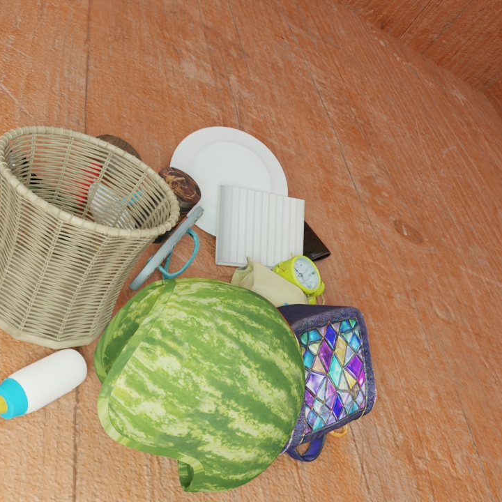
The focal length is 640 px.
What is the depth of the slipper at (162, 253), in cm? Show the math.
Opposite edges: (201, 206), (131, 289)
Physical size parallel to the image plane ≈ 17.3 cm
Size in pixels = √((201 − 131)² + (289 − 206)²) = 109 px
Depth = focal length × physical size ÷ size in pixels = 640 × 17.3 ÷ 109 = 101.6 cm
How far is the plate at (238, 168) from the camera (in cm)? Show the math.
Opposite edges: (196, 223), (284, 174)
Physical size parallel to the image plane ≈ 19.4 cm
Size in pixels = √((284 − 196)² + (223 − 174)²) = 101 px
Depth = focal length × physical size ÷ size in pixels = 640 × 19.4 ÷ 101 = 122.9 cm
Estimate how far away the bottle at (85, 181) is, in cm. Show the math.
Opposite edges: (97, 163), (77, 205)
Physical size parallel to the image plane ≈ 7.6 cm
Size in pixels = √((97 − 77)² + (205 − 163)²) = 47 px
Depth = focal length × physical size ÷ size in pixels = 640 × 7.6 ÷ 47 = 103.5 cm
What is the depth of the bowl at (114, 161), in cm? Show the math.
Opposite edges: (112, 135), (112, 182)
Physical size parallel to the image plane ≈ 8.4 cm
Size in pixels = 182 − 135 = 47 px
Depth = focal length × physical size ÷ size in pixels = 640 × 8.4 ÷ 47 = 114.4 cm
